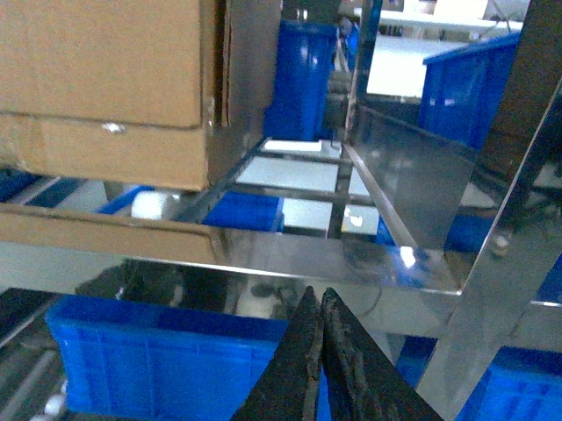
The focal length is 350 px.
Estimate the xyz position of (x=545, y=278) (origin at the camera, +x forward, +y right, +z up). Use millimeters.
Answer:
(194, 144, -34)

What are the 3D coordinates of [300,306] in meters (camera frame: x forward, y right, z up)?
(0.086, 0.004, -0.022)

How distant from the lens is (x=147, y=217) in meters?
0.244

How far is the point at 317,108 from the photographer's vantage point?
1.978 ft

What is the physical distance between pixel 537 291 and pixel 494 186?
70 mm

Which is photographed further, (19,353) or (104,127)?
(19,353)

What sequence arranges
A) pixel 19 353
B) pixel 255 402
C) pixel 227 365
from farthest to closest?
pixel 19 353, pixel 227 365, pixel 255 402

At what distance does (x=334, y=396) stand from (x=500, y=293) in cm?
15.4

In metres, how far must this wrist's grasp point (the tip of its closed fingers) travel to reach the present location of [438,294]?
0.119

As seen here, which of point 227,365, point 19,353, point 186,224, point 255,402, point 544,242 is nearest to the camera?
point 255,402

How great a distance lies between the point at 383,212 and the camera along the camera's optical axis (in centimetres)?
39.5

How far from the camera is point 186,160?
0.248 meters

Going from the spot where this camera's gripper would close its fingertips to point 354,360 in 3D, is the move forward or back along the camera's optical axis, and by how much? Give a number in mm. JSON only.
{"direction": "back", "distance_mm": 31}

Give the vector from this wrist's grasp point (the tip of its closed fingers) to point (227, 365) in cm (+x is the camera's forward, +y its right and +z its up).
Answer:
(34.5, -8.2, -16.5)

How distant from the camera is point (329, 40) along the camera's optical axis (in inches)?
21.70

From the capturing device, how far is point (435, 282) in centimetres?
19.6

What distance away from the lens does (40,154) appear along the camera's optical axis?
0.258m

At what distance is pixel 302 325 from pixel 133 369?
0.468 m

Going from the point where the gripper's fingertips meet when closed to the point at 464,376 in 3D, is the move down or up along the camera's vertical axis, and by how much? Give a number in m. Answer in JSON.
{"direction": "down", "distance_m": 0.079}

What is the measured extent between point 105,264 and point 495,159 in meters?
0.218

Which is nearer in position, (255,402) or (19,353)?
(255,402)

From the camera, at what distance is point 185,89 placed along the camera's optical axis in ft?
0.741

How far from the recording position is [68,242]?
206 mm

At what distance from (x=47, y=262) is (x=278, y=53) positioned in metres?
0.469

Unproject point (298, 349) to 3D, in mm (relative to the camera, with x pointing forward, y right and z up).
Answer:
(72, 3, -27)

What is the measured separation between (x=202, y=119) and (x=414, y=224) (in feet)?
0.704

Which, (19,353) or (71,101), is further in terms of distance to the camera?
(19,353)
